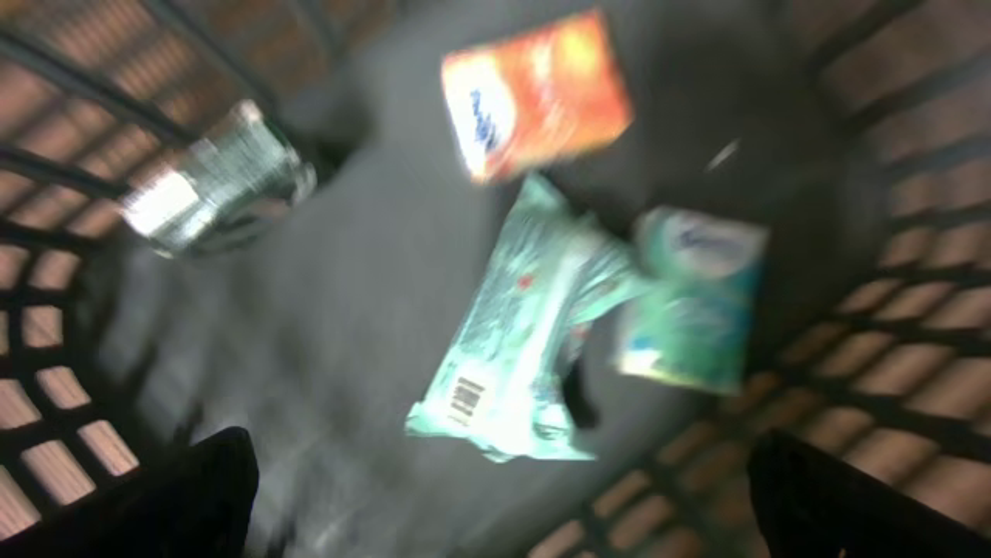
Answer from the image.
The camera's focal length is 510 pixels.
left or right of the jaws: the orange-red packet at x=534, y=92 right
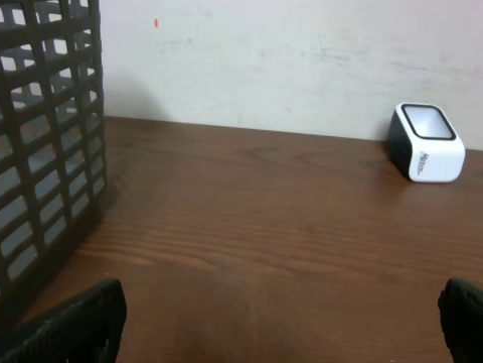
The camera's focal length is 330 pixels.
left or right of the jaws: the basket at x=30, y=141 left
